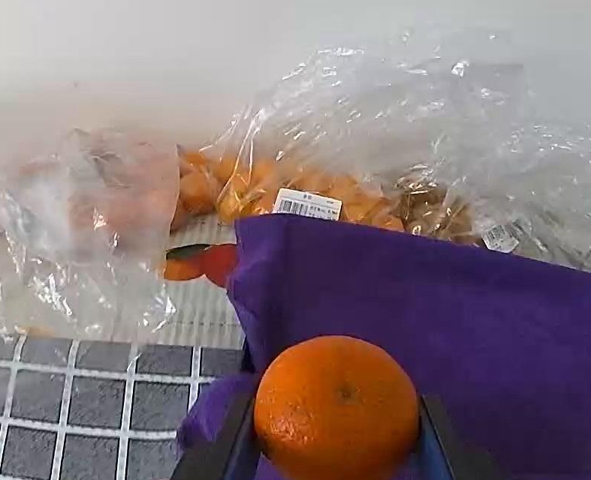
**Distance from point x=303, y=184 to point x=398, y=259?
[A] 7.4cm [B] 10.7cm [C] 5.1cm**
[B] 10.7cm

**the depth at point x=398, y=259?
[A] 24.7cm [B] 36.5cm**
[B] 36.5cm

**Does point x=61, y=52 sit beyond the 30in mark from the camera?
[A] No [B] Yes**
[A] No

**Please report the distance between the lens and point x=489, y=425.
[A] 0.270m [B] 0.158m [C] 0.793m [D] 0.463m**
[A] 0.270m

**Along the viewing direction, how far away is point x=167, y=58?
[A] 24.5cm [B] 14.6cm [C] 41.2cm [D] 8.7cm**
[C] 41.2cm

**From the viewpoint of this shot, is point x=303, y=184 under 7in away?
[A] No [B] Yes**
[A] No

